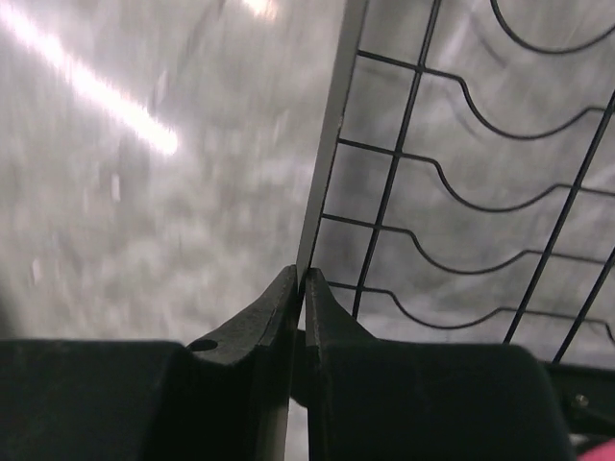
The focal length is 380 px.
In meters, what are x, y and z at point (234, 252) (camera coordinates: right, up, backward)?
(-0.044, -0.013, -0.208)

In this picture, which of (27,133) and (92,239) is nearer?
(27,133)

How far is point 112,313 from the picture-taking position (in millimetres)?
220

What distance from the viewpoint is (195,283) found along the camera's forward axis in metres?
0.214

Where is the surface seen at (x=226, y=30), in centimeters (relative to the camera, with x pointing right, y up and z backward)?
(-3.9, 8.7, -16.5)

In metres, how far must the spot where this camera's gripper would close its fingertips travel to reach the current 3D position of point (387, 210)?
0.075

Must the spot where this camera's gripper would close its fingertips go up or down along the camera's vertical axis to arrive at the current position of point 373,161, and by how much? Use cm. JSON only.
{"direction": "up", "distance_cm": 5.2}

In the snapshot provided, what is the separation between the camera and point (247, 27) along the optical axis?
6.48 inches

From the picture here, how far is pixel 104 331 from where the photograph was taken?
0.737 ft

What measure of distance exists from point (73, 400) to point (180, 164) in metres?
0.169

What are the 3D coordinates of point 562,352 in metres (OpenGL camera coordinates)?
(0.165, -0.083, -0.249)

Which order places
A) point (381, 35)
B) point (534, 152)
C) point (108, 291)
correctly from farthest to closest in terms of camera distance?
point (108, 291), point (534, 152), point (381, 35)

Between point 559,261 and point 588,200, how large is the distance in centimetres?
3.9

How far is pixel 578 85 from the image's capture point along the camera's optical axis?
0.181 metres

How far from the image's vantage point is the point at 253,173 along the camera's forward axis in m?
0.191

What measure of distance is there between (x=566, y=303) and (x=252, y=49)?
233 millimetres

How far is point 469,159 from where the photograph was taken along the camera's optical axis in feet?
0.634

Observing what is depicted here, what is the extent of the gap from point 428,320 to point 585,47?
6.41 inches

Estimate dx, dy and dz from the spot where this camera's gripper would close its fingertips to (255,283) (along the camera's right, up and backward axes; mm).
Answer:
(-29, -13, -67)

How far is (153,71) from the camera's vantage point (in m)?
0.170

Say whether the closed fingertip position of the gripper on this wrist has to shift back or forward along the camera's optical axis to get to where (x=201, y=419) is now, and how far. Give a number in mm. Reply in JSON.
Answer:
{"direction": "back", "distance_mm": 111}

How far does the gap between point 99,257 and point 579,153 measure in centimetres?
26.2

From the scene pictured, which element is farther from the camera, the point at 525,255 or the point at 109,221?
the point at 525,255

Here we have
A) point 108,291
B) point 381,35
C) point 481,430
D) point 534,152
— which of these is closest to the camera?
point 481,430

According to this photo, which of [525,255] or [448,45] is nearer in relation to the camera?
[448,45]

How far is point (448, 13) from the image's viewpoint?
16.6cm

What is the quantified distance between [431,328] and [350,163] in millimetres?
119
